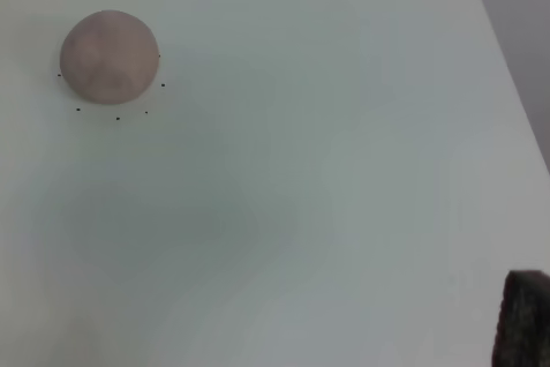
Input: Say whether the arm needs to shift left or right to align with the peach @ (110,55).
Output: I'd say left.
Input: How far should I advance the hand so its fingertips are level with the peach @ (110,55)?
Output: The peach @ (110,55) is 36.5 centimetres ahead.
